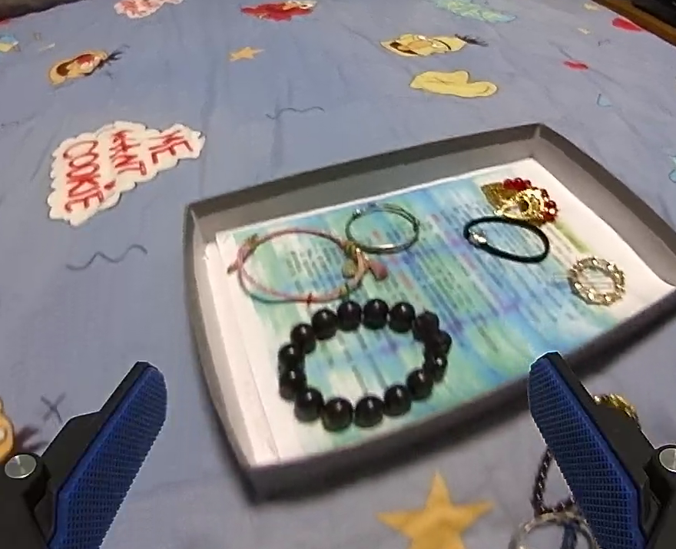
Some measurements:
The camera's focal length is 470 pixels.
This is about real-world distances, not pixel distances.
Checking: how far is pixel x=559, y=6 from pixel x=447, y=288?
About 85.3 cm
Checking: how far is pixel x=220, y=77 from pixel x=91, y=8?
About 52.6 cm
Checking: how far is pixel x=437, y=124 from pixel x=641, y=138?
About 23.4 cm
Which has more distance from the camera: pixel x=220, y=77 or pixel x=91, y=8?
Pixel x=91, y=8
